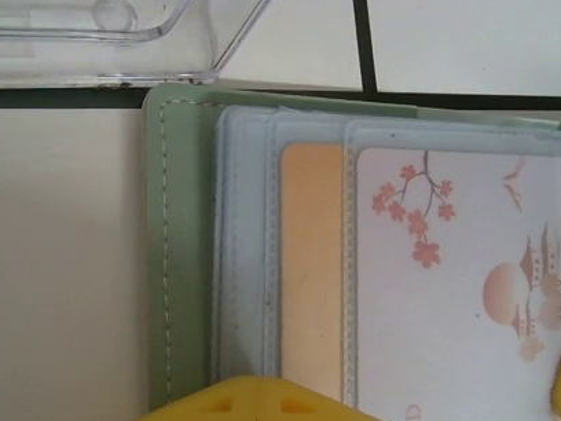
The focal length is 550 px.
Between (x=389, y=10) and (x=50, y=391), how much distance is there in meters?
0.106

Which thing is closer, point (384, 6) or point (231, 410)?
point (231, 410)

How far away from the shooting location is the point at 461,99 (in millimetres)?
134

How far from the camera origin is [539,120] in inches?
5.66

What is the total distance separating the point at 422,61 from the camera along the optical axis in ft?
0.425

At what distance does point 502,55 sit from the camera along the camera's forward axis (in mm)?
142

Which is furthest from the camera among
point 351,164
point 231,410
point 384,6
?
point 384,6

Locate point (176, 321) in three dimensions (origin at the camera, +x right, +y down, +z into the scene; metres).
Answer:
(-0.018, 0.020, 0.095)

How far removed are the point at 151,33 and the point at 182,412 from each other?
6.6cm

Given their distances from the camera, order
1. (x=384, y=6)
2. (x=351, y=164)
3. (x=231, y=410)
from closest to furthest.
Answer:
(x=231, y=410) < (x=351, y=164) < (x=384, y=6)

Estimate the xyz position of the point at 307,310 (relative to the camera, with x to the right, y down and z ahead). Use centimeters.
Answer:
(0.5, 1.8, 9.8)

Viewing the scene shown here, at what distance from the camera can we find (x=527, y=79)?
14.5cm

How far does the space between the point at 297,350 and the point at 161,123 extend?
0.155ft

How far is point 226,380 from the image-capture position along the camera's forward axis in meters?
0.088

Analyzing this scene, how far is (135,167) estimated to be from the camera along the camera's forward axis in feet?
0.315

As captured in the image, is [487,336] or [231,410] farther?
[487,336]

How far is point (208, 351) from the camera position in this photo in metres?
0.096

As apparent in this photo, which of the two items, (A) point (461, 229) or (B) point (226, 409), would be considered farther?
(A) point (461, 229)

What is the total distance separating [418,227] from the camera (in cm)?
11.0

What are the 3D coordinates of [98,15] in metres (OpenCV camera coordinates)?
(-0.033, -0.035, 0.095)

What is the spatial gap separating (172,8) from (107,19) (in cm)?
1.3

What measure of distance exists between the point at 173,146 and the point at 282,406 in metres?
0.048

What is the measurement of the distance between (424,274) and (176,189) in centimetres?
5.1
